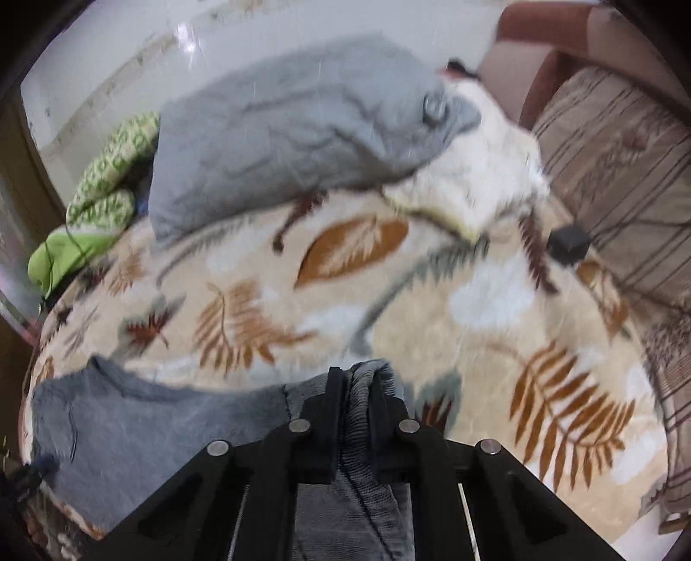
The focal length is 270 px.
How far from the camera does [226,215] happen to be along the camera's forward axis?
16.97 inches

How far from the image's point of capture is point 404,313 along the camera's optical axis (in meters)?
0.242

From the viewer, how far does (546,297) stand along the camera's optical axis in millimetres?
233

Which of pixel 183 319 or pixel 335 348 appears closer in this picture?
pixel 335 348

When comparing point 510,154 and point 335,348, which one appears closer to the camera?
point 335,348

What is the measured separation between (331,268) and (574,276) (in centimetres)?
30.3

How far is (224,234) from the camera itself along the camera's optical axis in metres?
0.412

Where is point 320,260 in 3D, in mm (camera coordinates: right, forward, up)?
(-38, 333, 55)

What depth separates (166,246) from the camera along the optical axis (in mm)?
444

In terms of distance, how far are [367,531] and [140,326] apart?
1.318 ft

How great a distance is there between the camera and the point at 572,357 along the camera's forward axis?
0.185 m

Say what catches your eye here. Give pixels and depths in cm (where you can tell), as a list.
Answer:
- small black box (569, 246): 24.3 cm
- jeans (173, 422)
- striped brown sofa cushion (617, 172)

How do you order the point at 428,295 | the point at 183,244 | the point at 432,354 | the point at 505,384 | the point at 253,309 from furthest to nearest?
1. the point at 183,244
2. the point at 253,309
3. the point at 428,295
4. the point at 432,354
5. the point at 505,384

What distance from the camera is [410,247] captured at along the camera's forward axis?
1.066 ft

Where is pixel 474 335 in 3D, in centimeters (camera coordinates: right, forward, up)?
(11.6, 23.0, -3.0)

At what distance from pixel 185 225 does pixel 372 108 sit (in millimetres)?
391

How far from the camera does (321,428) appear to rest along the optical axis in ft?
0.244

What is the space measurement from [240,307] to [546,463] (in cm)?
36.1
